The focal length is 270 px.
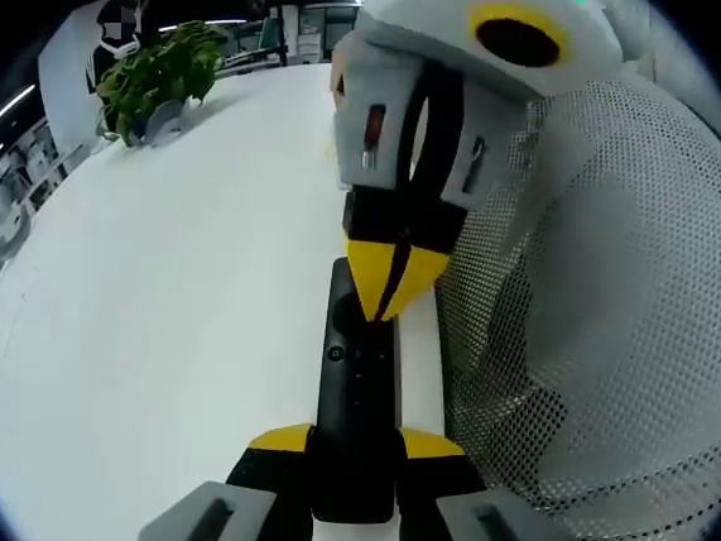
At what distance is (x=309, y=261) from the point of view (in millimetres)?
192

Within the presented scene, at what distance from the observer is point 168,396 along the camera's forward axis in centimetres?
12.0

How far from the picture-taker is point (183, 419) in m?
0.113

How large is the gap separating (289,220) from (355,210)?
13.1cm

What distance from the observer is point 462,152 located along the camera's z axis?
0.099m

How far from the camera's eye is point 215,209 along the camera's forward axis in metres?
0.235

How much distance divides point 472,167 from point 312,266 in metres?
0.127

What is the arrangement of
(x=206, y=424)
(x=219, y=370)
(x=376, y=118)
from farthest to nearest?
(x=219, y=370)
(x=206, y=424)
(x=376, y=118)

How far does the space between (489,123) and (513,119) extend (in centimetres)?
1.4

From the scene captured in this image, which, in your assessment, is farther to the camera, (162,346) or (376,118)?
(162,346)

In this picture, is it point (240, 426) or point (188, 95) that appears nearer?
point (240, 426)

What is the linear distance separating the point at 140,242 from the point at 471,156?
296 mm

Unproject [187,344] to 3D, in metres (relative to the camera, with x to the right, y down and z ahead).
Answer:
(-0.115, 0.047, 0.145)

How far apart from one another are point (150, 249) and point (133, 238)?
0.049 metres

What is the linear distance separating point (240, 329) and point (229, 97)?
31.67 inches

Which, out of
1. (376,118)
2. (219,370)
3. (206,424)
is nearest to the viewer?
(376,118)

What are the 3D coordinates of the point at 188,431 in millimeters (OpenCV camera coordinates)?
(-100, 90, 109)

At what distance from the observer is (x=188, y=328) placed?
15.3 cm

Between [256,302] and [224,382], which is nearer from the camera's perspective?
[224,382]

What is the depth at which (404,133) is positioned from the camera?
0.095 meters

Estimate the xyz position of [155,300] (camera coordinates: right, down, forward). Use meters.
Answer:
(-0.162, 0.020, 0.165)

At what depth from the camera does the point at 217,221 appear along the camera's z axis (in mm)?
222

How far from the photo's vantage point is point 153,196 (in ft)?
0.863
